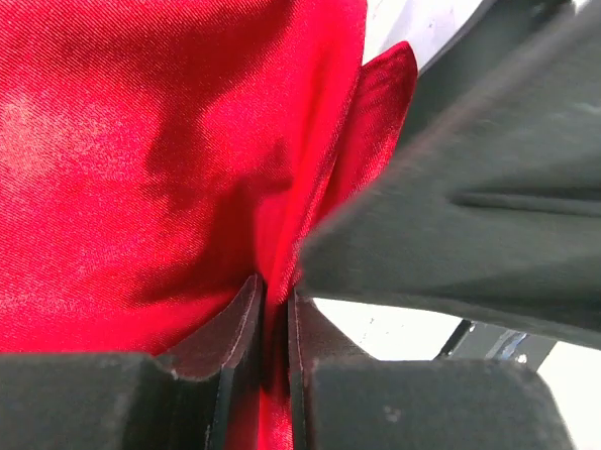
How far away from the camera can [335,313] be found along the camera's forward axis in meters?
0.18

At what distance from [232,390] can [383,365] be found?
4.0cm

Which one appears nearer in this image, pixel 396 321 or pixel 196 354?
pixel 196 354

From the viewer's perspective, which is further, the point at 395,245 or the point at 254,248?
the point at 254,248

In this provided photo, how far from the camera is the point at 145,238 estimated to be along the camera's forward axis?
121 mm

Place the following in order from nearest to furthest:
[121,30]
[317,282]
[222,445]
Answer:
1. [222,445]
2. [317,282]
3. [121,30]

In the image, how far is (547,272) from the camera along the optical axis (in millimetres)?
68

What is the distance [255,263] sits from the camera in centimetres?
14.3

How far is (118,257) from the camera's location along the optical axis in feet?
0.39

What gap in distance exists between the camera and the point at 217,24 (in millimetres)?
114

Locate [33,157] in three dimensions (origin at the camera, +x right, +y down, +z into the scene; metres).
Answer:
(-0.071, -0.018, 0.104)

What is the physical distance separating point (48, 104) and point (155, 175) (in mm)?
32

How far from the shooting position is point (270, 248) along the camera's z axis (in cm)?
14.0

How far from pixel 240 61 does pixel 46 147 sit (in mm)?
60

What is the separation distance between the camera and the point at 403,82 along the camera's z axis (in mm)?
134

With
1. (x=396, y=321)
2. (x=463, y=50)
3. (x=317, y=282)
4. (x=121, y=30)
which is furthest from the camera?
(x=396, y=321)

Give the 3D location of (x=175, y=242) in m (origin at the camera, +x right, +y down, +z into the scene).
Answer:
(-0.040, 0.006, 0.125)

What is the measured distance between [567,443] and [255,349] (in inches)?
2.96

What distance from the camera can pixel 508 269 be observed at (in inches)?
2.74

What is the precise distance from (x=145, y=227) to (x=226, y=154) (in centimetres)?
3.4

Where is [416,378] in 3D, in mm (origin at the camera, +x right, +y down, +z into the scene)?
(10, 13, 32)

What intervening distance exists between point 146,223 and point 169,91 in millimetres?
40

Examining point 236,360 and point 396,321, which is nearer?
point 236,360
